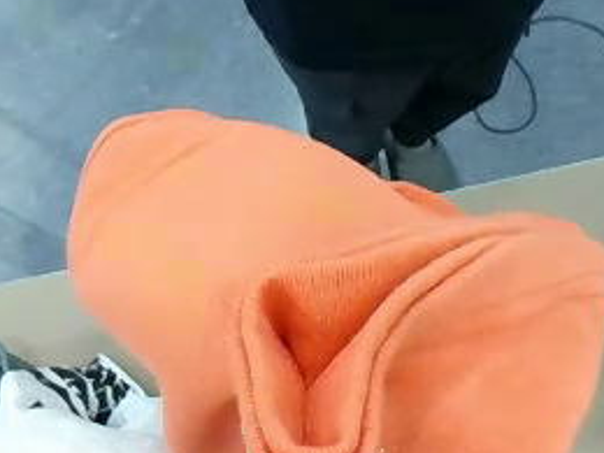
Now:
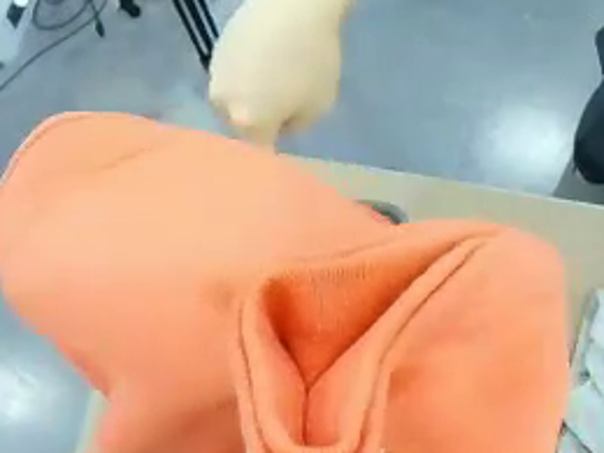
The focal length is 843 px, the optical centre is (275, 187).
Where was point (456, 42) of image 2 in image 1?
[174, 77]
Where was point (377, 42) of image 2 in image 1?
[97, 107]
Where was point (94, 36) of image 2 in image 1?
out of view
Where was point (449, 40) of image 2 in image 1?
[167, 77]
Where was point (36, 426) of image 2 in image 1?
out of view
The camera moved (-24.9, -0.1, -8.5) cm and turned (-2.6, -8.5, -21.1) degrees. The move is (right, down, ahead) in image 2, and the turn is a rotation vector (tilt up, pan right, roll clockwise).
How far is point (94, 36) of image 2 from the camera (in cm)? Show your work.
Match in image 1: out of view, so can't triangulate
Depth ≈ 198.4 cm
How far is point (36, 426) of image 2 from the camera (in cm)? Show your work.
Match in image 1: out of view, so can't triangulate
Depth ≈ 170.5 cm
